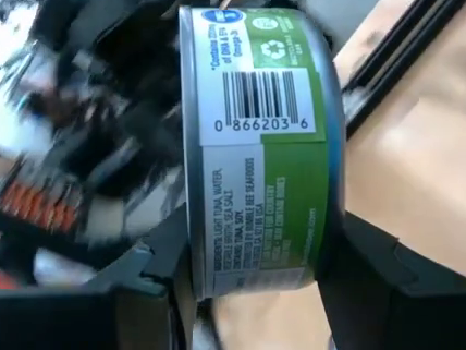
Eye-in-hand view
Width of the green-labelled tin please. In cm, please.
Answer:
About 3.5cm.
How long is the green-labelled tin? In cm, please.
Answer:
About 7.2cm.
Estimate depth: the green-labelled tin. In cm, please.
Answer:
About 7.3cm.
